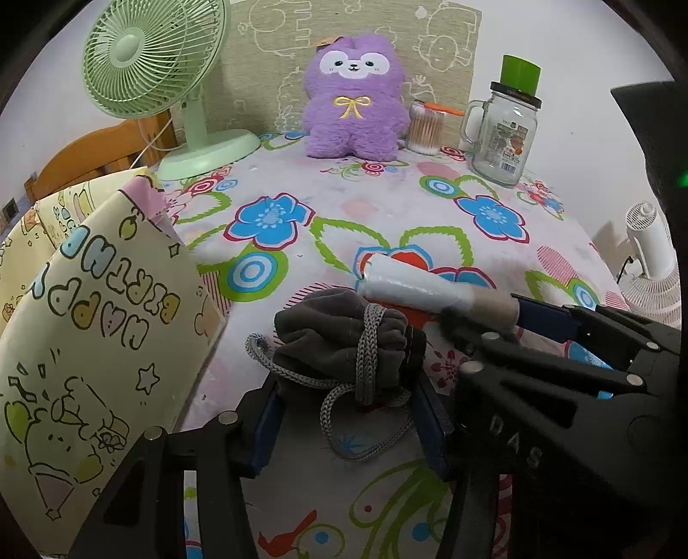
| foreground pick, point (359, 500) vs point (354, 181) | point (359, 500) |
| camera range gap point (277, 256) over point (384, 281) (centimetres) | 3.6 |
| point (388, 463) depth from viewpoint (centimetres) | 9.9 |
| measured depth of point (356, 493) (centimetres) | 8.9 |
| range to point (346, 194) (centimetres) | 23.8 |
